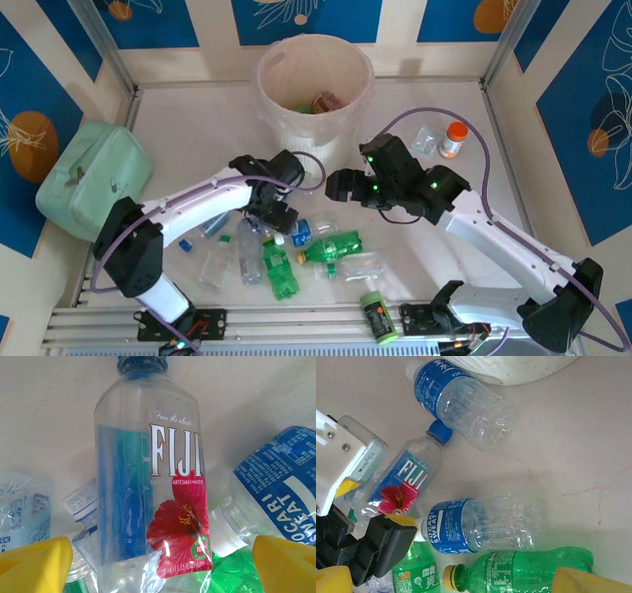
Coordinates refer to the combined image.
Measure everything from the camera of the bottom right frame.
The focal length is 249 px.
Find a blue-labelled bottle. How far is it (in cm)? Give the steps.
Position in the image: (456, 393)
Edge pixels: (441, 420), (473, 379)
Size in the image = sqrt((473 - 441)**2 + (420 - 379)**2) = 52 px
True size ~ 5.7 cm
Depth = focal length * true size / size in the image = 249 * 5.7 / 52 = 27.3 cm
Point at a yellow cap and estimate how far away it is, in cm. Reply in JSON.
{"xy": [449, 578], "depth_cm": 29.1}
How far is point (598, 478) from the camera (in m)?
0.25
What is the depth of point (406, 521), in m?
0.25
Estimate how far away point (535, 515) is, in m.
0.25
